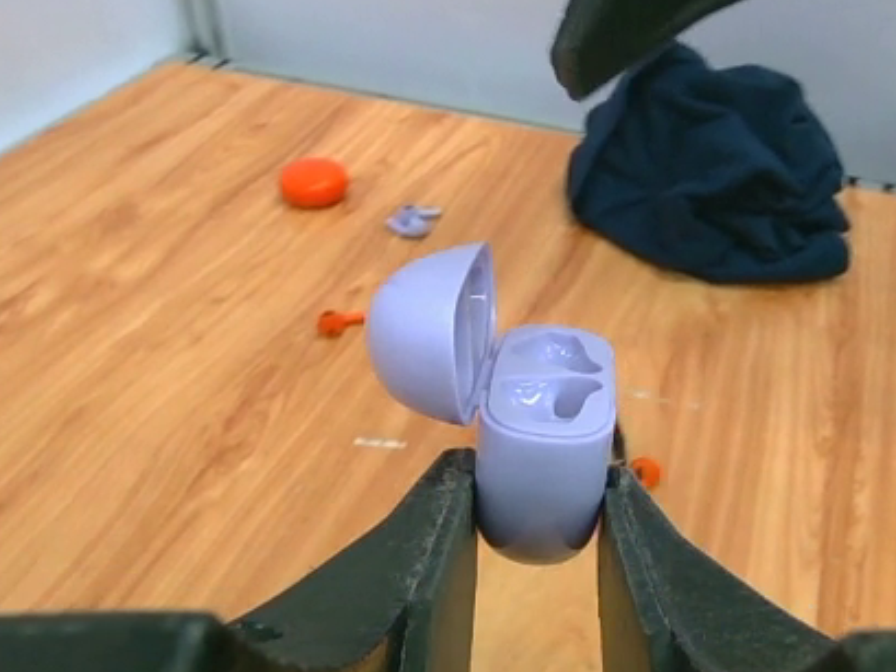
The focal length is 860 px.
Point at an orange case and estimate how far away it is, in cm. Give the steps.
Position in the image: (314, 182)
Opposite edges: (279, 182), (349, 182)
Apparent size = 349 - 279 = 70 px
Real size ≈ 4.9 cm
Distance from the camera = focal length * real size / apparent size = 860 * 4.9 / 70 = 60.2 cm
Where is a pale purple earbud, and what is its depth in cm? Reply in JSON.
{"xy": [410, 219], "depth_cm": 59.6}
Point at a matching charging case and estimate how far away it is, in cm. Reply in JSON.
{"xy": [533, 412], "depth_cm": 12.3}
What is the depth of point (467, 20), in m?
0.786
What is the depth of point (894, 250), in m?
0.600
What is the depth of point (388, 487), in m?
0.420
